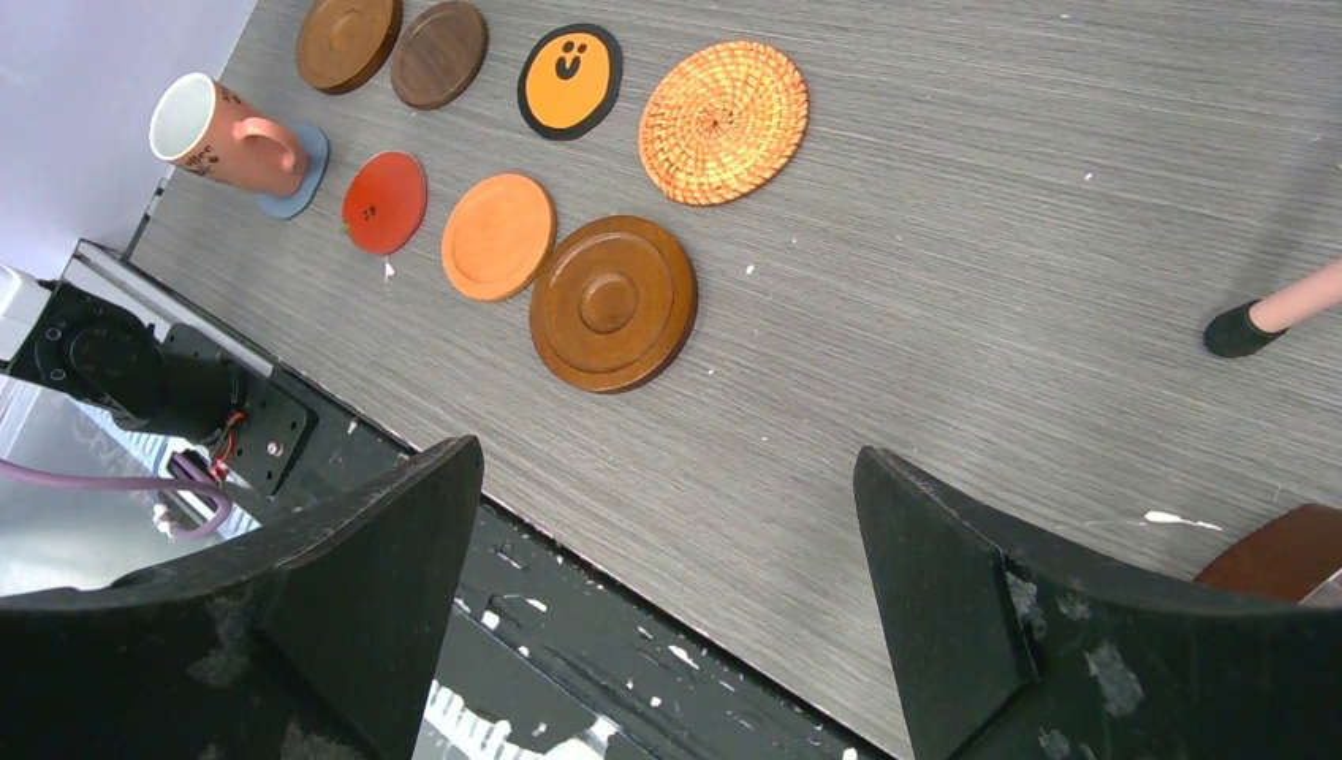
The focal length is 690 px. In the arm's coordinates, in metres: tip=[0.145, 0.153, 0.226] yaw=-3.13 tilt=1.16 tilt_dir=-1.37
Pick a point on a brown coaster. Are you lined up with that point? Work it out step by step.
Brown coaster: at (617, 288)
Going straight down, the gripper lands at: (843, 512)
Gap right in the image ≈ -0.124 m
Gap up in the image ≈ 0.134 m
Image right, in the arm's axes = (cos(yaw), sin(yaw)) = (cos(-3.13), sin(-3.13)) = (-1.000, -0.012)
Image up, in the arm's axes = (-sin(yaw), cos(yaw)) = (0.012, -1.000)
Move = gap right × image right + gap up × image up = -0.124 × (-1.000, -0.012) + 0.134 × (0.012, -1.000) = (0.126, -0.133) m
Goal = tip + move = (0.145, 0.153) + (0.126, -0.133) = (0.271, 0.020) m
Length of the move = √(0.126² + (-0.133)²) = 0.183 m
Lined up (within 0.02 m)? 0.183 ≥ 0.02, so no
